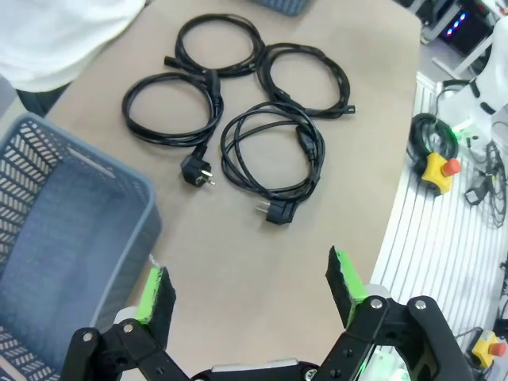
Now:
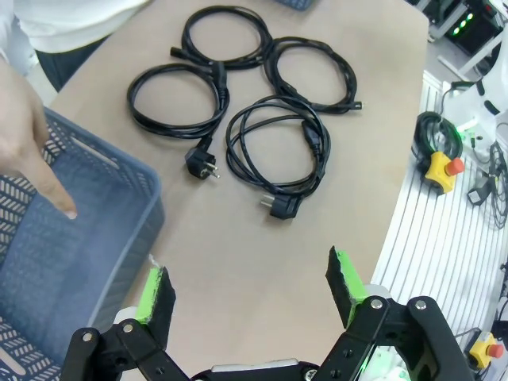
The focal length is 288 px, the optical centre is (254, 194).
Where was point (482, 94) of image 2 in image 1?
[477, 95]
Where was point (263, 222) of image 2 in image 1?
[260, 227]
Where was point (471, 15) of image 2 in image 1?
[463, 15]
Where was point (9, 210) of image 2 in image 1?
[7, 221]
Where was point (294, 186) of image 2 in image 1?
[290, 191]
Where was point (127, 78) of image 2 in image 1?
[122, 88]
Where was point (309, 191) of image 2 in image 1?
[305, 196]
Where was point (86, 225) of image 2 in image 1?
[84, 234]
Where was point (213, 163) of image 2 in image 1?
[209, 170]
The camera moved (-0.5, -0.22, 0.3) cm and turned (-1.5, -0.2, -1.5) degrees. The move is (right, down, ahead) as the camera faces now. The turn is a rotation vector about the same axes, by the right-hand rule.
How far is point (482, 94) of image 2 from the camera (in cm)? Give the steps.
In image 1: (477, 95)
Lens distortion: too large to triangulate
Depth by eye ≈ 57.9 cm
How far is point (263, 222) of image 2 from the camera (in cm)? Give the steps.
In image 1: (260, 227)
Lens distortion: small
With the camera's turn undone = (260, 227) rotated by (1.5, 0.2, 1.5) degrees = (260, 220)
Disparity in x = 260 - 263 = -3 px, too small to triangulate
Depth by eye ≈ 39.9 cm
